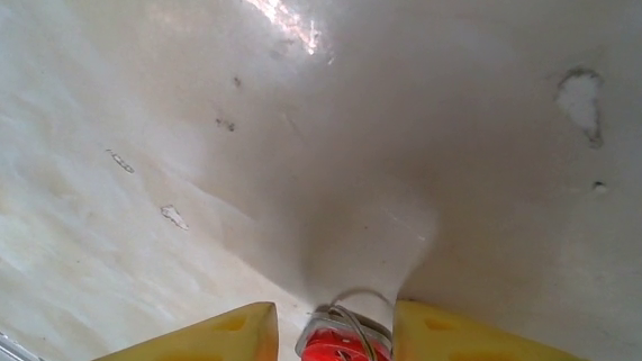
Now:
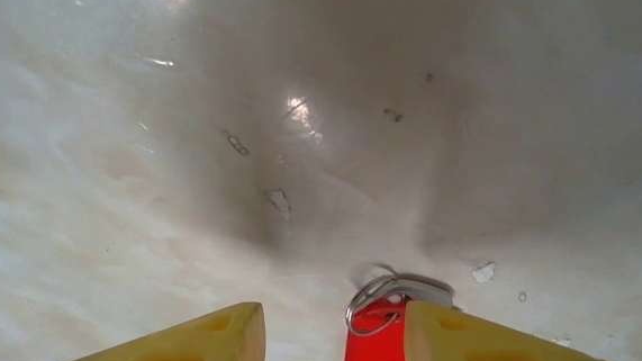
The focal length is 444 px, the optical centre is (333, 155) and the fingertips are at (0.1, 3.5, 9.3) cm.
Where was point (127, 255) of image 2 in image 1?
[92, 268]
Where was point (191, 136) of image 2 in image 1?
[88, 156]
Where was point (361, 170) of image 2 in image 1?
[226, 184]
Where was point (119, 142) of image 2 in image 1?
[48, 163]
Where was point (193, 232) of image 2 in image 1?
[127, 246]
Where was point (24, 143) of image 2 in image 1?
out of view
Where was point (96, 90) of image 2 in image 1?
[17, 120]
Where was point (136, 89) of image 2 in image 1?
[40, 117]
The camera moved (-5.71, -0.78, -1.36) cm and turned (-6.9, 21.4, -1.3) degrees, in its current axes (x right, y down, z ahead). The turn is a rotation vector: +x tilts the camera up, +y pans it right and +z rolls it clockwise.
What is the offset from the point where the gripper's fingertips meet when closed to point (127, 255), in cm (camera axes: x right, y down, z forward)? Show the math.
Match in image 1: (92, 268)
Lens distortion: small
Without the rotation = (92, 268) rotated by (6.9, -21.4, 1.3) degrees = (-184, 232)
Shift in x = -184 − 127 = -311 px
Pixels from centre = -184 − 333 = -517 px
Depth = (focal length × move right − pixels from centre × move ahead) / shift = (444 × (-5.71) − (-517) × (-1.36)) / (-311) = (-2535.24 − 703.12) / (-311) = -3238.36 / (-311) = 10.4 cm
Right of the camera = (x − centre x) × depth / focal length = (127 − 333) × 10.4 / 444 = -4.8 cm
Down from the camera = (y − centre y) × depth / focal length = (255 − 155) × 10.4 / 444 = 2.3 cm
From the fingertips = (right, down, depth) − fingertips = (-4.8, 2.3, 10.4) − (0.1, 3.5, 9.3) = (-4.9, -1.2, 1.1) cm
Is that point where the fingertips would close? maybe
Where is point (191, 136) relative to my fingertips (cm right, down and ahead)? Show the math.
Match in image 1: (88, 156)
Lens distortion: small
Without the rotation = (88, 156) rotated by (6.9, -21.4, 1.3) degrees = (-205, 82)
Shift in x = -205 − 191 = -396 px
Pixels from centre = -205 − 333 = -538 px
Depth = (focal length × move right − pixels from centre × move ahead) / shift = (444 × (-5.71) − (-538) × (-1.36)) / (-396) = (-2535.24 − 731.68) / (-396) = -3266.92 / (-396) = 8.2 cm
Right of the camera = (x − centre x) × depth / focal length = (191 − 333) × 8.2 / 444 = -2.6 cm
Down from the camera = (y − centre y) × depth / focal length = (136 − 155) × 8.2 / 444 = -0.4 cm
From the fingertips = (right, down, depth) − fingertips = (-2.6, -0.4, 8.2) − (0.1, 3.5, 9.3) = (-2.7, -3.9, -1.1) cm
Is that point where the fingertips would close? no
